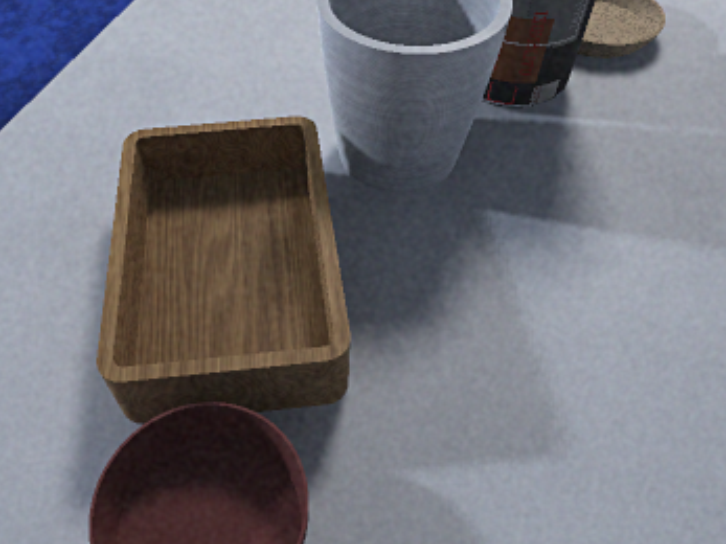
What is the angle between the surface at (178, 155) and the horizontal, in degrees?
90
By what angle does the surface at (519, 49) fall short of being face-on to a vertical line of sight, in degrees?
90
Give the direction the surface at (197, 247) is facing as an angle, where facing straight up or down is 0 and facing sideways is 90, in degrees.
0
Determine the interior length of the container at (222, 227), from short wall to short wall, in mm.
117
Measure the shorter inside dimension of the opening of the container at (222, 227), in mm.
76
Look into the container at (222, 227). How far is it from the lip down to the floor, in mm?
28
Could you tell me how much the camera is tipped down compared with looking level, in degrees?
53
